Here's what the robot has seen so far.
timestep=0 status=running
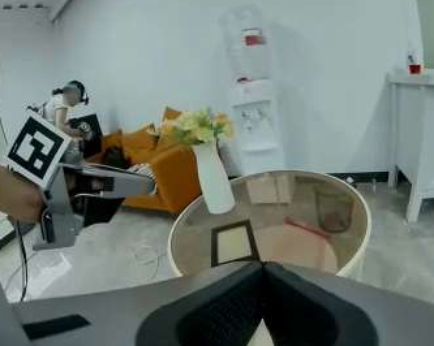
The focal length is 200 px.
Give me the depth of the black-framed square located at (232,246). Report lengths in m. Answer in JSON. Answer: {"estimate_m": 0.491}
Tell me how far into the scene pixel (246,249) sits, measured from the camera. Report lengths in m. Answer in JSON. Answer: {"estimate_m": 0.467}
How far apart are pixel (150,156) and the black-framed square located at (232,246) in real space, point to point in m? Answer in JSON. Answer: {"estimate_m": 1.543}
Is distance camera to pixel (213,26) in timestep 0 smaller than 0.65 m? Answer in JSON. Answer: {"estimate": false}
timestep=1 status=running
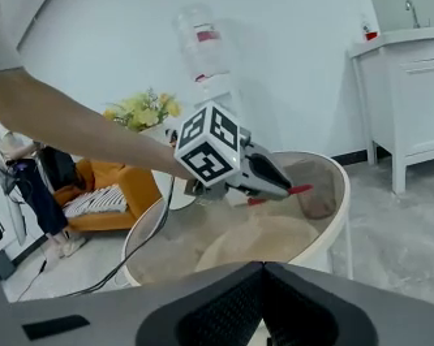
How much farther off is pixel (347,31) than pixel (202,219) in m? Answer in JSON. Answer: {"estimate_m": 0.384}
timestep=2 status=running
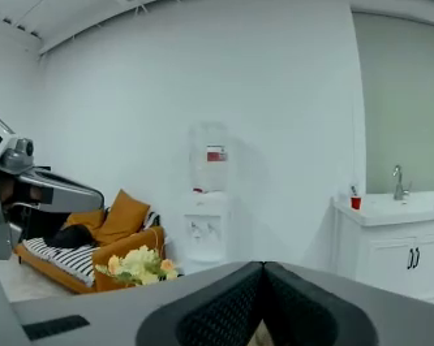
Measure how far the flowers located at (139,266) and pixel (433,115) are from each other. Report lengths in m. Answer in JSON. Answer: {"estimate_m": 2.167}
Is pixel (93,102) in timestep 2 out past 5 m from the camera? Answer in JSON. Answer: {"estimate": false}
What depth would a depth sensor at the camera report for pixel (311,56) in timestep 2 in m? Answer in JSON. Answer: {"estimate_m": 1.251}
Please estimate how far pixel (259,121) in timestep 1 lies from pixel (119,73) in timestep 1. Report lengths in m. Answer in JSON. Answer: {"estimate_m": 1.325}
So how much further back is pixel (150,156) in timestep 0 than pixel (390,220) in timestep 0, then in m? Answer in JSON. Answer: {"estimate_m": 1.030}
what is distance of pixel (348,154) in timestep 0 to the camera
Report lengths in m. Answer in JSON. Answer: {"estimate_m": 1.199}
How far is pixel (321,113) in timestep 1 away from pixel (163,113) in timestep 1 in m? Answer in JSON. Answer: {"estimate_m": 1.085}
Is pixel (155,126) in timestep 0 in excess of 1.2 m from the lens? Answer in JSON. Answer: {"estimate": true}
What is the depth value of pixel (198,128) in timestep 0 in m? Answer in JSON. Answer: {"estimate_m": 0.537}
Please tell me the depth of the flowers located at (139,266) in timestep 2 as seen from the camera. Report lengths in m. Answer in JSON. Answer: {"estimate_m": 0.567}
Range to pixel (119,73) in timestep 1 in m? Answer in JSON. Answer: {"estimate_m": 1.622}
